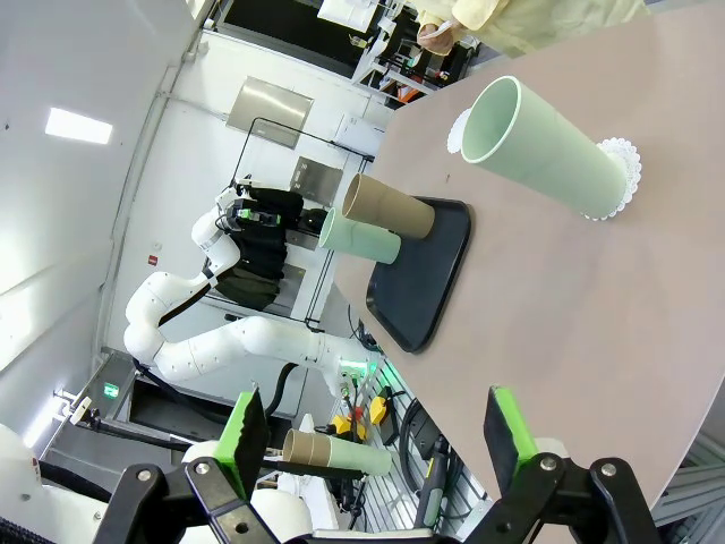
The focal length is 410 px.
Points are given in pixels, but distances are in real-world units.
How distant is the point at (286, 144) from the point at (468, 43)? approximately 2.24 m
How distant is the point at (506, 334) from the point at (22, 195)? approximately 2.85 m
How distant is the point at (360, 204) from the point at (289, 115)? approximately 3.97 m
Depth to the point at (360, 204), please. approximately 0.69 m
